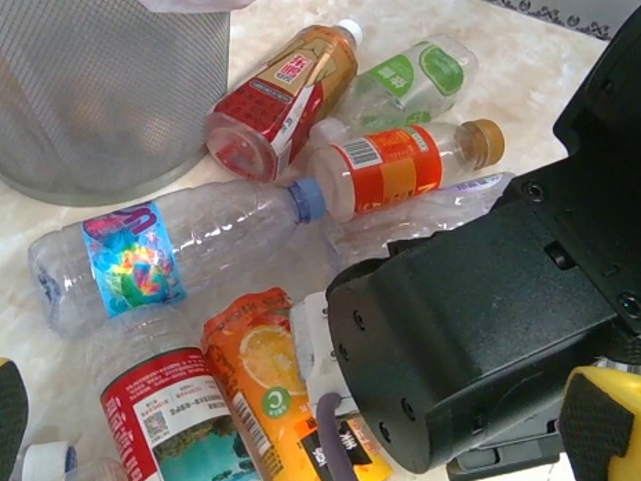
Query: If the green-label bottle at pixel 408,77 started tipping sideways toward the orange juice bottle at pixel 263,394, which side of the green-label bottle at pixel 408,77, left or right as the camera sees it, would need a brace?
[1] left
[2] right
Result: [1] left
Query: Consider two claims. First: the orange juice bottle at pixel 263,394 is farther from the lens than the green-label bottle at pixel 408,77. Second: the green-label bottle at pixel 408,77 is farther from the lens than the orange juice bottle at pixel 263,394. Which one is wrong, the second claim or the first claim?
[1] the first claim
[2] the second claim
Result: [1] the first claim
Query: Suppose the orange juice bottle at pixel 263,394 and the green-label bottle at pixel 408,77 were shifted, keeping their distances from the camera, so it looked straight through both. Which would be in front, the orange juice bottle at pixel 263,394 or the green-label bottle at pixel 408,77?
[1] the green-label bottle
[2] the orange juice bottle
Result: [2] the orange juice bottle
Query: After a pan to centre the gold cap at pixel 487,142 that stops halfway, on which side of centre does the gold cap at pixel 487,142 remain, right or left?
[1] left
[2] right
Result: [2] right
